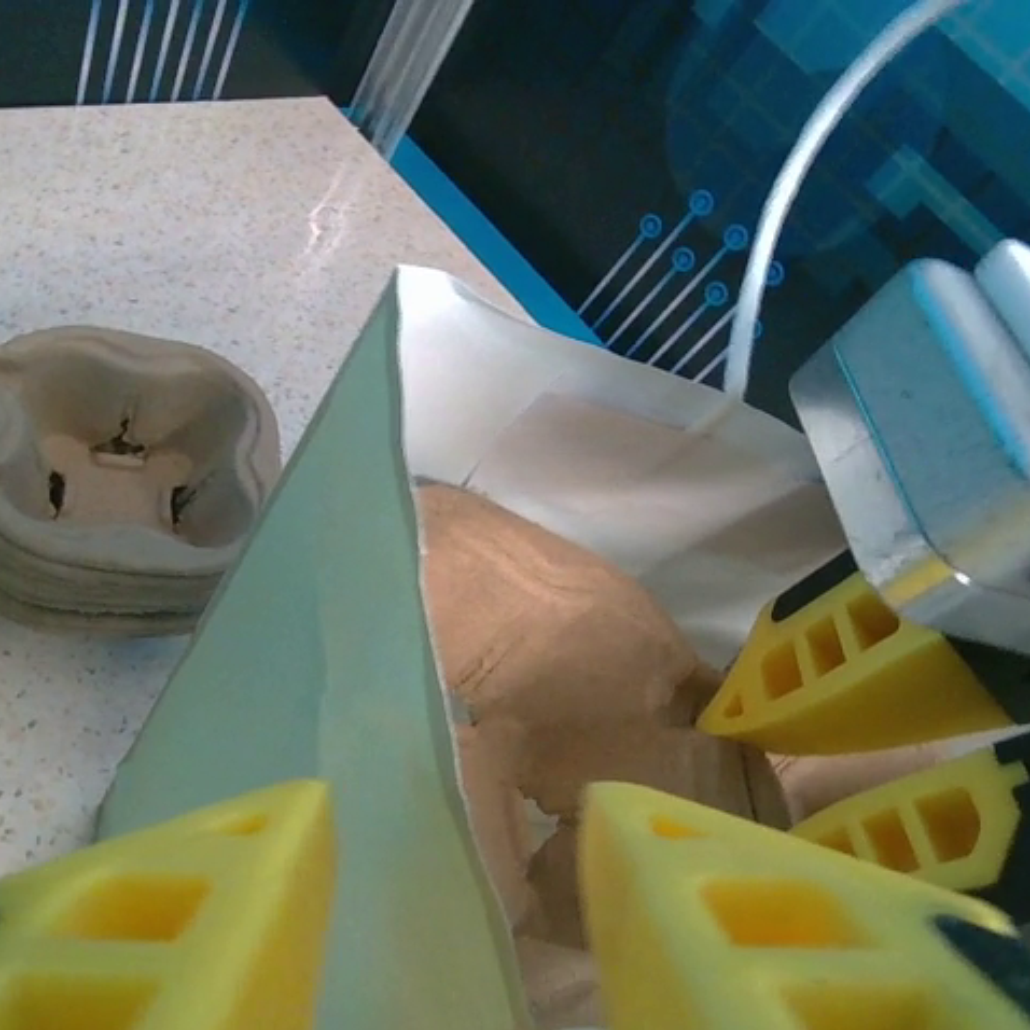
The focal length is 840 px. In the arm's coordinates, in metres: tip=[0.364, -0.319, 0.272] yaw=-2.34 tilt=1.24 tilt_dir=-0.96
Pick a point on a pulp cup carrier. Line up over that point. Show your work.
Pulp cup carrier: at (554, 625)
Spot straight below the gripper: below the picture
Error right in the picture ~ 0.049 m
Error up in the picture ~ 0.069 m
Picture right, in the arm's axes = (cos(yaw), sin(yaw)) = (cos(-2.34), sin(-2.34)) = (-0.696, -0.718)
Picture up, in the arm's axes = (-sin(yaw), cos(yaw)) = (0.718, -0.696)
Move = error right * picture right + error up * picture up = 0.049 * (-0.696, -0.718) + 0.069 * (0.718, -0.696) = (0.015, -0.083) m
Target = tip + move = (0.364, -0.319) + (0.015, -0.083) = (0.379, -0.402) m
Distance to move = sqrt(0.015**2 + (-0.083)**2) = 0.084 m
Lined up before moving (within 0.02 m)? 0.084 >= 0.02, so no
